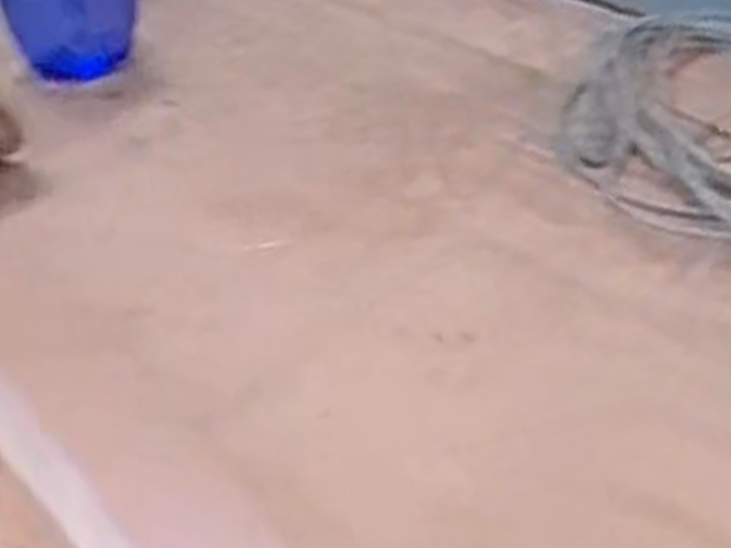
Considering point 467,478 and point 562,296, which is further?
point 562,296

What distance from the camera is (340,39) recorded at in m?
1.282

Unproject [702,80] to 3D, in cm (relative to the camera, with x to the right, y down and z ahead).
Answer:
(32.2, -18.5, 118.2)

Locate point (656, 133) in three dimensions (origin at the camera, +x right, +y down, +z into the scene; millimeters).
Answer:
(253, -122, 1078)

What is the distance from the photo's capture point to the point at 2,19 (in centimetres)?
130.5

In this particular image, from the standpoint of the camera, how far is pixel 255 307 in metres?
0.960

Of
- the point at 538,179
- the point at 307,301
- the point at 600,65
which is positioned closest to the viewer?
the point at 307,301

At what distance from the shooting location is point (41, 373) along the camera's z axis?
911 millimetres

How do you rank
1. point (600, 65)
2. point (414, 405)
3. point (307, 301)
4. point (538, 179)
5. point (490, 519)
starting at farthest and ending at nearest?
point (600, 65) → point (538, 179) → point (307, 301) → point (414, 405) → point (490, 519)

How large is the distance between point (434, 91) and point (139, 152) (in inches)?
11.11

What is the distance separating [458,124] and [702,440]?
43.1 cm

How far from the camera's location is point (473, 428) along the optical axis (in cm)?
85.2

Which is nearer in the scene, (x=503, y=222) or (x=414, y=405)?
(x=414, y=405)

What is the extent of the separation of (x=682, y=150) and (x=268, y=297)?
0.379m

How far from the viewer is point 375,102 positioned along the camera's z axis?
119.4cm

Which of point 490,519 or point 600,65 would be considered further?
point 600,65

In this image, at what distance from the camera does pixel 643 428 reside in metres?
0.837

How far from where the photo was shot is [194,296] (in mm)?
971

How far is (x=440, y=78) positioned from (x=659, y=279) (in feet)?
1.102

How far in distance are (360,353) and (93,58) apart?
20.55 inches

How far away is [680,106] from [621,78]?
60 mm

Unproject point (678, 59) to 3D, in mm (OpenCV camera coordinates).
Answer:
(306, -209, 1210)

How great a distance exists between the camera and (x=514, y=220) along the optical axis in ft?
3.425
